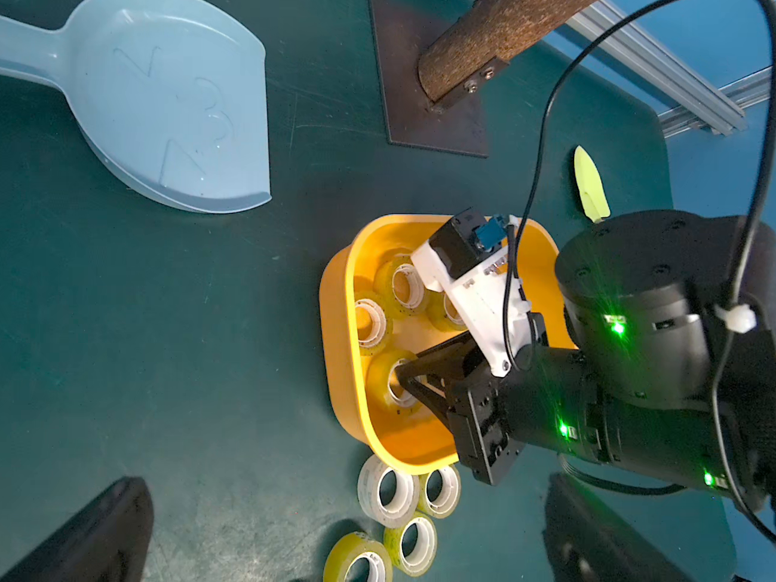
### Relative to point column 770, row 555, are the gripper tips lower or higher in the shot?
Higher.

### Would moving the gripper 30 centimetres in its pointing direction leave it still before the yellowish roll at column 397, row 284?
No.

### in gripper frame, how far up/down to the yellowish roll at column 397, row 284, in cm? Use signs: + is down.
9.1

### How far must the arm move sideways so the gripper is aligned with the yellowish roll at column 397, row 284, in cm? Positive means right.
4.1

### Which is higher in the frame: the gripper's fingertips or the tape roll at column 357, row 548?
The gripper's fingertips.

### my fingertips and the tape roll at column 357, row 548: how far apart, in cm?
23.1

